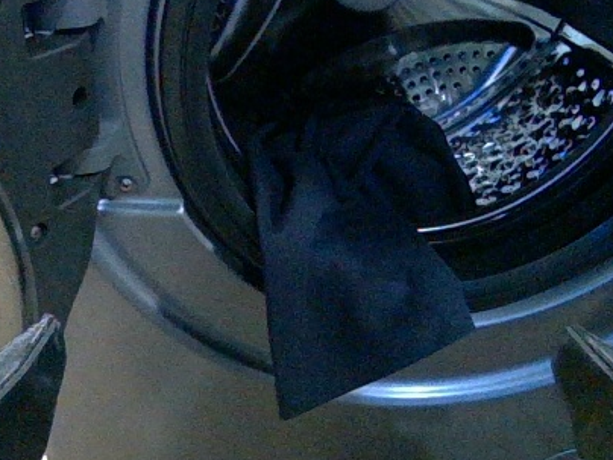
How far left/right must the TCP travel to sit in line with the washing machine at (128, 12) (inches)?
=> That's 2.9 inches to the left.
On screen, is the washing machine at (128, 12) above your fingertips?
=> Yes.
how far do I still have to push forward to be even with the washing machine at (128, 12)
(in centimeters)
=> Something like 26.3 centimeters.
